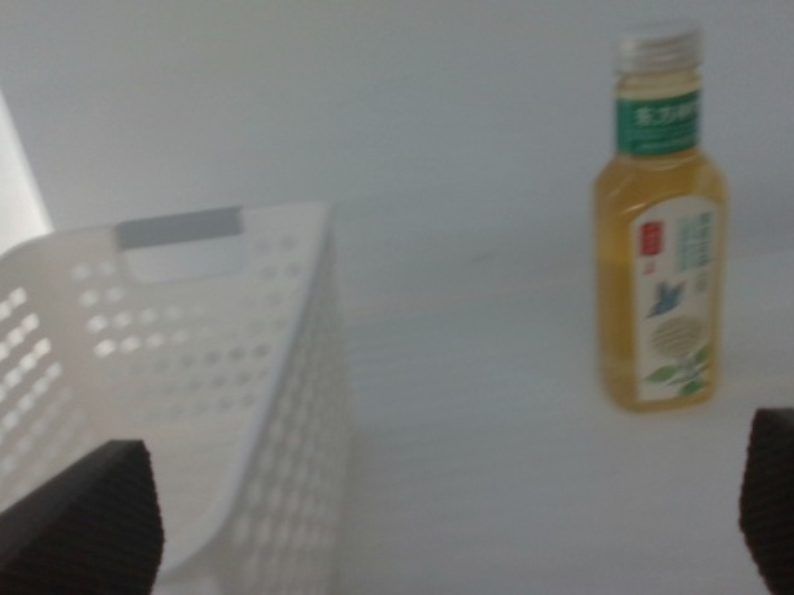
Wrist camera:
Measure how far the bottle near (659, 184) is from the gripper's fingertips. -> Around 28.5 cm.
